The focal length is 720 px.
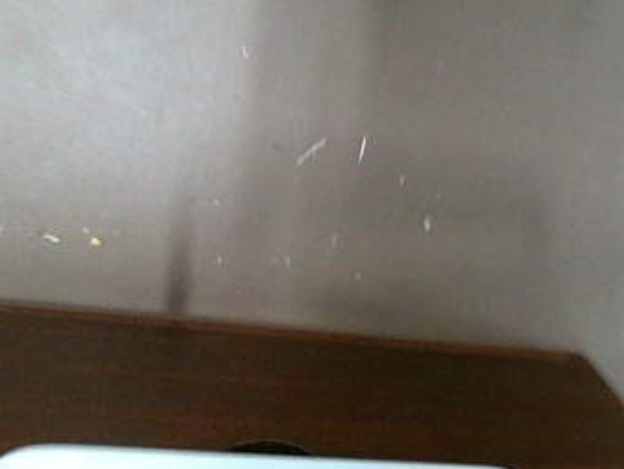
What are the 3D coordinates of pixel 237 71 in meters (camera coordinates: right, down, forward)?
(-0.029, -0.065, 0.294)

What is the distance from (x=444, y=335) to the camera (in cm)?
34.7

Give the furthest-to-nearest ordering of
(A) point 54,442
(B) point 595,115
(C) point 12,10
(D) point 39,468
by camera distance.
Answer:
(B) point 595,115 → (C) point 12,10 → (A) point 54,442 → (D) point 39,468

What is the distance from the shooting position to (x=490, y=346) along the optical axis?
35.2 cm

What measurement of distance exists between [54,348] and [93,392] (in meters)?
0.036

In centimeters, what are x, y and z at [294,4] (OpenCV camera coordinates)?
(-0.6, -8.9, 28.6)

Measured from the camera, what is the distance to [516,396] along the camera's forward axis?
0.312 meters

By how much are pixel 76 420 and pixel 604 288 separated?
0.248m

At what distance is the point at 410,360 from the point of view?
329mm

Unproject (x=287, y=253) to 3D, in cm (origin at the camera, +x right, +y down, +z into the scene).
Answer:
(-1.1, 0.9, 32.4)

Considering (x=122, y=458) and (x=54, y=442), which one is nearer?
(x=122, y=458)

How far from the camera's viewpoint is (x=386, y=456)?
0.257 m

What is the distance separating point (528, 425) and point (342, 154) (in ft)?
0.460

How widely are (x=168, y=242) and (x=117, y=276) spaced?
2.8cm

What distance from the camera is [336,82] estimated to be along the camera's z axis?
0.298m

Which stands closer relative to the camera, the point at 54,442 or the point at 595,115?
the point at 54,442

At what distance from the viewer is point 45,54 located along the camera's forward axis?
28.7 cm

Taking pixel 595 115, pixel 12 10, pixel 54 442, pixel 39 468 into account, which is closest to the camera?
pixel 39 468

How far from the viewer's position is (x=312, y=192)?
31.5cm

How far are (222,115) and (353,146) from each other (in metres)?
0.056

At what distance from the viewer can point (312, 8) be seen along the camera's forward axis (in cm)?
28.7

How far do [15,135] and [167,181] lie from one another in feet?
0.197

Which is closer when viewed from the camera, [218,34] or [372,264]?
[218,34]
